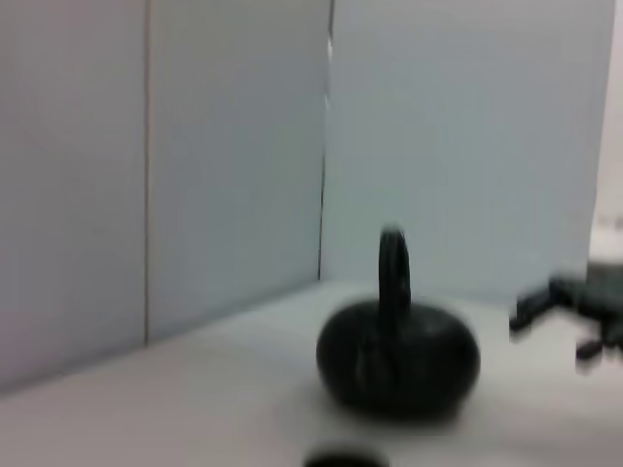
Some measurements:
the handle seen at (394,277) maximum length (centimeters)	8.3
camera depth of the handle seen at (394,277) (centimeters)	45.1
